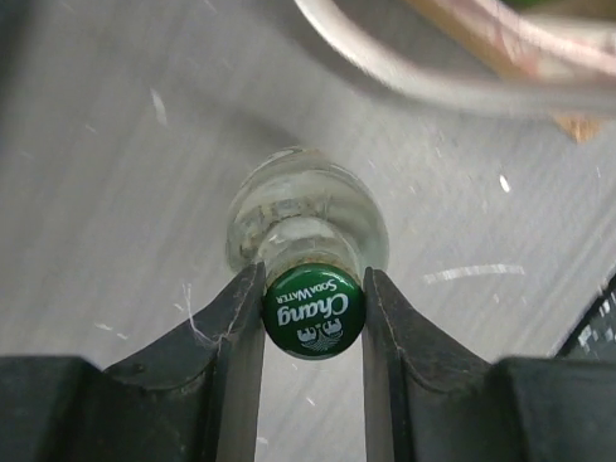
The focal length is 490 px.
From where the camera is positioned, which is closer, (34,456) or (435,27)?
(34,456)

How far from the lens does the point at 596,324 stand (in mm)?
401

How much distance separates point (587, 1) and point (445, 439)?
0.409m

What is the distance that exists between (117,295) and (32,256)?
0.076 m

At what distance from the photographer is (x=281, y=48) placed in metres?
0.362

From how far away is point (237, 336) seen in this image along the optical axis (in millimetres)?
93

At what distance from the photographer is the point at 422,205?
1.263ft

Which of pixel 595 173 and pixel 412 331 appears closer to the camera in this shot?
pixel 412 331

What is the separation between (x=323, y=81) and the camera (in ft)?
1.203

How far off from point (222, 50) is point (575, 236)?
0.310 metres

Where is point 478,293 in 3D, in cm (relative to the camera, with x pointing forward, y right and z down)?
(39.9, 13.8, 5.1)

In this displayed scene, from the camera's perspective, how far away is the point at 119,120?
14.87 inches

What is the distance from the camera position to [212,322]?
0.096m

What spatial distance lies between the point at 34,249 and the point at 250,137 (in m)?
0.199

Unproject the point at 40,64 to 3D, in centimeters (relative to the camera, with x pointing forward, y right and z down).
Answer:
(37.0, -20.1, -12.6)

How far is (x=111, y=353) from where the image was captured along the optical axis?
1.379 feet

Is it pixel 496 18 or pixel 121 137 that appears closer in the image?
pixel 496 18
